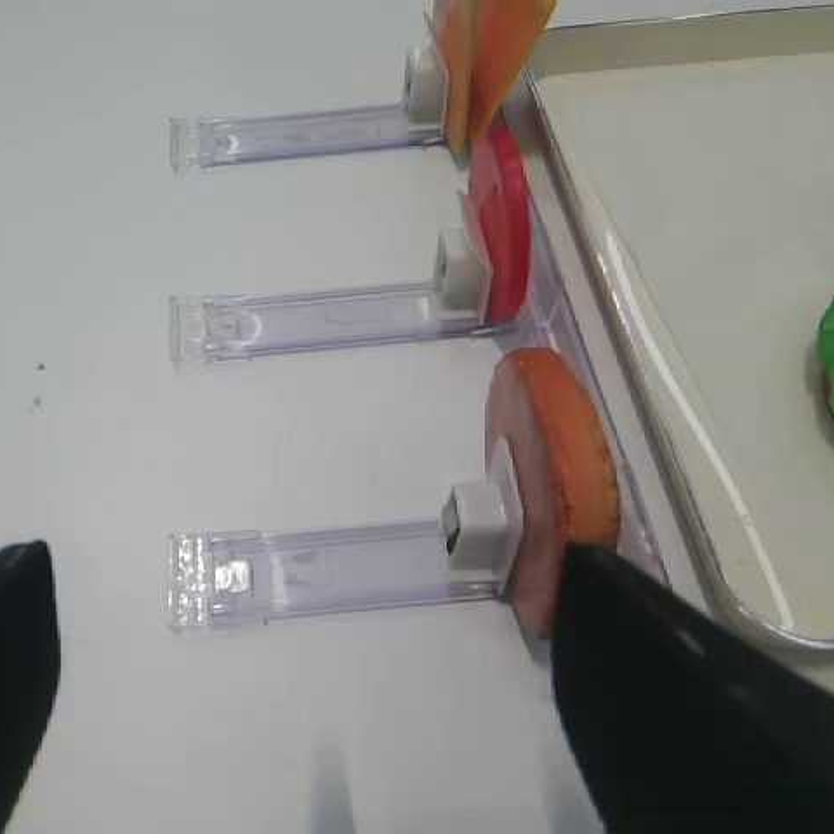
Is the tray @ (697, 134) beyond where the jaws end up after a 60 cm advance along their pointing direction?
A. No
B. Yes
A.

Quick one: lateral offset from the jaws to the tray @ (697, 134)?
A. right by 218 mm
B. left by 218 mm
A.

